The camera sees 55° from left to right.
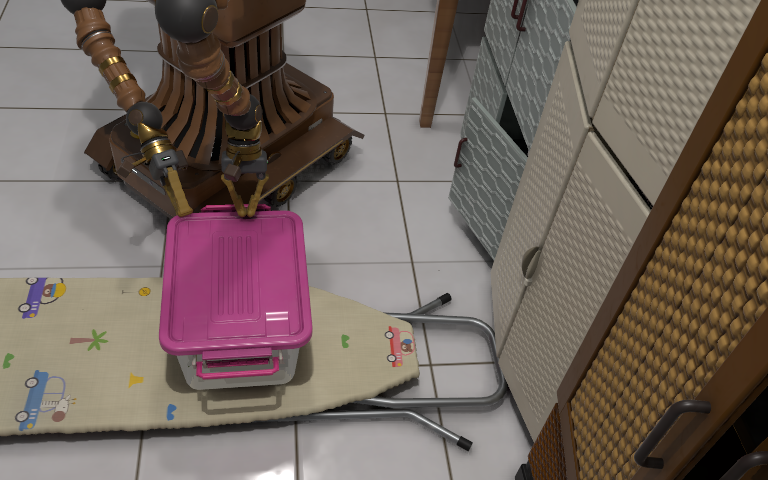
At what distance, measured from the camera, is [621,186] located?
1.055m

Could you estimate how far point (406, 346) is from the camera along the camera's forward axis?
1578mm

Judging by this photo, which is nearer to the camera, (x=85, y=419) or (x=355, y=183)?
(x=85, y=419)

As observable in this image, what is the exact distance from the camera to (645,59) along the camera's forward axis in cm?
96.4

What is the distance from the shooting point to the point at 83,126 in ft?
6.705

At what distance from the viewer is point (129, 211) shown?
1.844 metres

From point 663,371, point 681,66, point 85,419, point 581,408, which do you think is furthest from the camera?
point 85,419

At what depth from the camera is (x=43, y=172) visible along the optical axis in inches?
75.04

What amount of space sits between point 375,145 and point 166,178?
2.411ft

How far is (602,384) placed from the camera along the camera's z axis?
101.6 cm

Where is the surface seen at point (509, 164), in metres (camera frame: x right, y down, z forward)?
(0.273, -0.164, 1.596)

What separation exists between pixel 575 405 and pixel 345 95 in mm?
1406

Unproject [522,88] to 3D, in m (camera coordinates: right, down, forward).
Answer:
(0.295, -0.323, 1.564)

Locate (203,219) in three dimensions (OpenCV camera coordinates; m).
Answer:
(-0.373, -0.042, 1.514)

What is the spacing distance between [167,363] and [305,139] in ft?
2.284

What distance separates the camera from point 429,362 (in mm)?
1630

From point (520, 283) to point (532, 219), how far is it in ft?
0.432

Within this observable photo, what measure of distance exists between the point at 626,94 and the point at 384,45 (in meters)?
1.574

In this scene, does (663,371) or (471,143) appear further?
(471,143)

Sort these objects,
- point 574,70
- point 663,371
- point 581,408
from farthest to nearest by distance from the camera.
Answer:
point 574,70 > point 581,408 > point 663,371

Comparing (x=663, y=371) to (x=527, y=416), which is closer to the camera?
(x=663, y=371)

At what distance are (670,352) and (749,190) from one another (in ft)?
0.703

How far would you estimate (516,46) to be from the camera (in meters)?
1.604
